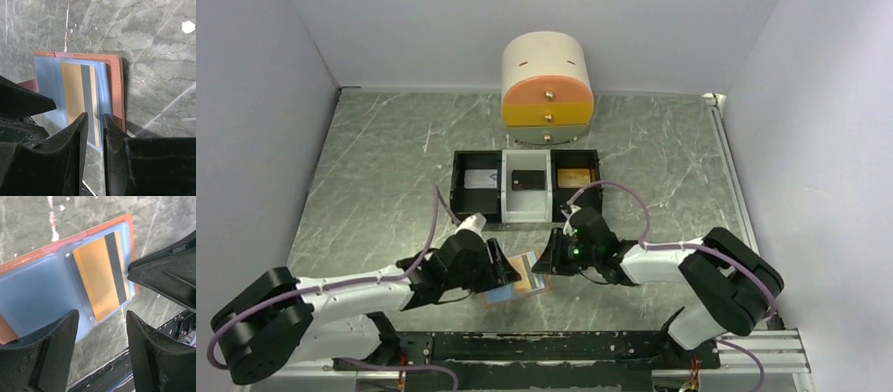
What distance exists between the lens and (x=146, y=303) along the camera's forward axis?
0.250 m

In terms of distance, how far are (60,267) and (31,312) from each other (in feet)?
0.142

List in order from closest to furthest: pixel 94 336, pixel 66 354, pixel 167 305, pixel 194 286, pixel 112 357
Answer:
1. pixel 66 354
2. pixel 194 286
3. pixel 94 336
4. pixel 112 357
5. pixel 167 305

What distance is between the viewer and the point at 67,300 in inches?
5.89

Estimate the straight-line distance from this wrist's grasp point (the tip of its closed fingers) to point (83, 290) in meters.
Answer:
0.035

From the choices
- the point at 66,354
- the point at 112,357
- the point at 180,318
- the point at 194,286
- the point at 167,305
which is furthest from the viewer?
the point at 180,318

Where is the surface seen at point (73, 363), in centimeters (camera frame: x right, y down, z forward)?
(-2.8, 8.3, 19.2)

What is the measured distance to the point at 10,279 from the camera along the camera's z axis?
0.383 feet

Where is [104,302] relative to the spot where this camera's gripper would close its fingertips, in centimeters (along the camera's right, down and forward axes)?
(-0.4, -1.0, 2.9)

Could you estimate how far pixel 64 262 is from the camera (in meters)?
0.138

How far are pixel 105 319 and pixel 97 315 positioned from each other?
0.057ft

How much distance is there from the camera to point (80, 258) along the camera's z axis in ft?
0.467

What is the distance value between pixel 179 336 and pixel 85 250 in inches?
13.27

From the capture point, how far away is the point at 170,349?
63 millimetres

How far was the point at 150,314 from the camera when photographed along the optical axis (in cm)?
26.8

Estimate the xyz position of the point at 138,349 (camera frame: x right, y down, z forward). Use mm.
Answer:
(22, 30, 85)

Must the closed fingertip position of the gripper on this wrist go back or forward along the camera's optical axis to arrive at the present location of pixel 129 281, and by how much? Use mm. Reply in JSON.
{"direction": "forward", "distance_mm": 44}

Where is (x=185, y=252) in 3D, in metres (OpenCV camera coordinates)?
(0.082, -0.039, 0.144)

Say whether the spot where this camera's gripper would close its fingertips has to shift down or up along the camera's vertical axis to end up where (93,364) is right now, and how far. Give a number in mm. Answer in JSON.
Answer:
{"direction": "down", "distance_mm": 76}

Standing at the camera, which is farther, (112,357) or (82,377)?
(112,357)

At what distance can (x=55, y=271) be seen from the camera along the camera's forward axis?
134 millimetres

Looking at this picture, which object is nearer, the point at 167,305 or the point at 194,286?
the point at 194,286

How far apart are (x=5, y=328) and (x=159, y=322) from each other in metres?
0.259

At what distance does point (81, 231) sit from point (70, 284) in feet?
0.162

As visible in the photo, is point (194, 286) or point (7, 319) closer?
point (7, 319)

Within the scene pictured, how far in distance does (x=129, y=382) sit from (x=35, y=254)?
273mm

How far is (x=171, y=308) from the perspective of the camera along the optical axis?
1.027 ft
